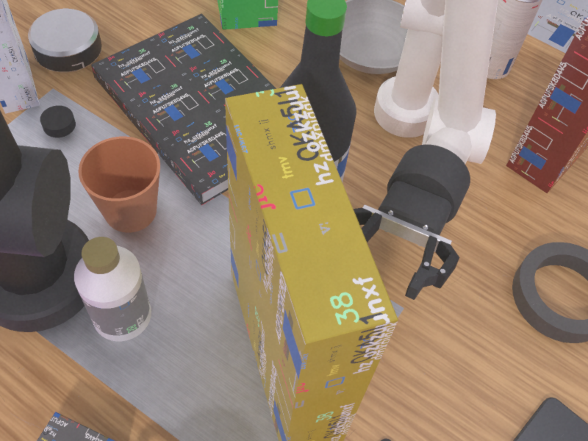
Query: Estimate how far from the lens the book near (183, 98) is.
Result: The book near (183, 98) is at a depth of 82.8 cm.
Query: Depth of the box near (301, 267) from the viewer?
Result: The camera sees the box near (301, 267) at a depth of 42.7 cm.
Query: Tell me the distance between the book near (183, 98) and the cap near (57, 121).
Result: Measured point to point, the book near (183, 98) and the cap near (57, 121) are 14.8 cm apart.
Query: I'm trying to tell which is farther from the camera, the cup near (122, 178) or point (304, 140).
Result: Ranking the cup near (122, 178) and point (304, 140) by depth, the farther comes out as the cup near (122, 178).
Query: What's the distance to the cap near (57, 121) from the camera position?
Result: The cap near (57, 121) sits 80.7 cm from the camera.
Query: Which is closer to where the photo was taken from, point (441, 98) or point (15, 6)?
Result: Measured from the camera, the closer of point (441, 98) and point (15, 6) is point (441, 98).
Query: Of point (239, 267) and point (147, 137), is the latter farther from the camera?
Result: yep
Query: Can you estimate how far the cup near (122, 178) is from the box near (301, 267)?
Result: Measured in 3D, the distance from the box near (301, 267) to the cup near (122, 178) is 39.1 cm.
